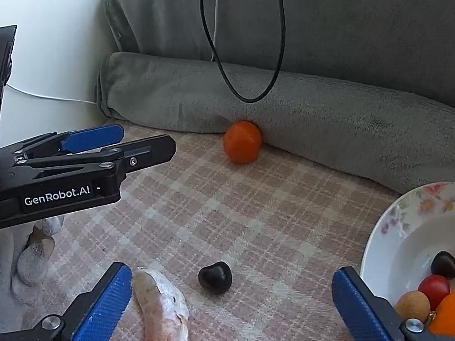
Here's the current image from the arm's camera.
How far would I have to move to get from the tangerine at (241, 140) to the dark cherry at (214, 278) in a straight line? around 5.2 inches
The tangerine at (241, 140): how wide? around 1.5 inches
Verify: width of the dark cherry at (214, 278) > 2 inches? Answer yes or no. no
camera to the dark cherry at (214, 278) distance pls around 7.4 inches
